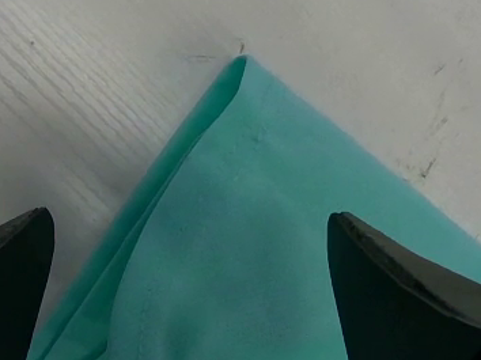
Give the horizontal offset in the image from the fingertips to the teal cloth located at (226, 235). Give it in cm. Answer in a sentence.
The side-to-side move that centers the gripper on the teal cloth located at (226, 235) is 1.1 cm to the right.
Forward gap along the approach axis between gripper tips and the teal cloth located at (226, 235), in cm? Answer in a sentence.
In the gripper's forward direction, the gap from the tips to the teal cloth located at (226, 235) measures 2.0 cm.
